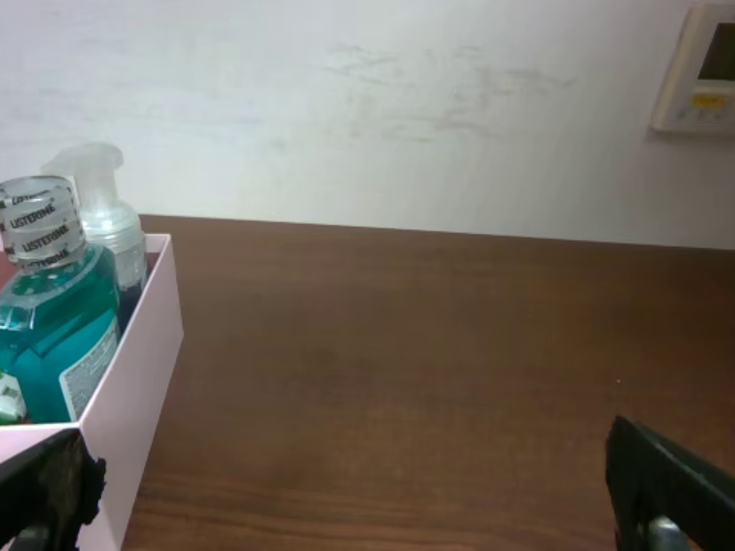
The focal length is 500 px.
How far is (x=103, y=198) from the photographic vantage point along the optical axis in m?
0.28

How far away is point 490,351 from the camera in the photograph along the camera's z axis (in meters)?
0.42

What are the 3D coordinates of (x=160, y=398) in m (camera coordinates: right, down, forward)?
(-0.140, 0.083, 0.325)

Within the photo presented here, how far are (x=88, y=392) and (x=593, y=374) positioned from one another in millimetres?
361

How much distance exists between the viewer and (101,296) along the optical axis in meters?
0.24

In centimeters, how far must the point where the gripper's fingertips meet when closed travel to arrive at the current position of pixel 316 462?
22.6

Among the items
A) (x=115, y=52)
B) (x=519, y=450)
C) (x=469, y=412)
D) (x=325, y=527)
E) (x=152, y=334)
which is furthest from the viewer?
(x=115, y=52)

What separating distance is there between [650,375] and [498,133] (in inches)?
12.03

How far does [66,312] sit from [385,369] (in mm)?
236

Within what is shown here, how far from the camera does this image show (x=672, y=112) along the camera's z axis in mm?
565

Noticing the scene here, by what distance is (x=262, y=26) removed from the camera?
1.711 feet

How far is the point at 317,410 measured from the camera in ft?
1.12

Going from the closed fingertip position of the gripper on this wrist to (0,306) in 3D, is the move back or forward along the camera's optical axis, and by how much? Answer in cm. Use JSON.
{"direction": "forward", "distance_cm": 10.7}

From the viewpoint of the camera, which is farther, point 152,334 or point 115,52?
point 115,52

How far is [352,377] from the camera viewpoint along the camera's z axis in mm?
377

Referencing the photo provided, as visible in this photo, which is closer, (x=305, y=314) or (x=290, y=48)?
(x=305, y=314)

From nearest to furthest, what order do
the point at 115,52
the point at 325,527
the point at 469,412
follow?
the point at 325,527, the point at 469,412, the point at 115,52

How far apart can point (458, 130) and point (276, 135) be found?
0.694ft

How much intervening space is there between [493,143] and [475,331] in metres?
0.25

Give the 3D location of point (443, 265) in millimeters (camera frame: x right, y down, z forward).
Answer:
(81, -11, 551)

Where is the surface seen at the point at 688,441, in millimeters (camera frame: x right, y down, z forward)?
(216, 112, 352)

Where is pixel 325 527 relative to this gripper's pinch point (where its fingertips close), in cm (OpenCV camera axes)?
(-1.5, 10.2, 17.3)

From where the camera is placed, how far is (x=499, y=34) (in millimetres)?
532

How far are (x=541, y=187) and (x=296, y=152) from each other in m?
0.30

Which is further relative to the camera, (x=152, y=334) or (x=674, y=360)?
(x=674, y=360)

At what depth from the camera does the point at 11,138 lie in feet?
1.87

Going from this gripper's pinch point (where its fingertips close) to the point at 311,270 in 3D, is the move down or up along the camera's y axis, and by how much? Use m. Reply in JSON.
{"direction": "up", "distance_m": 0.040}
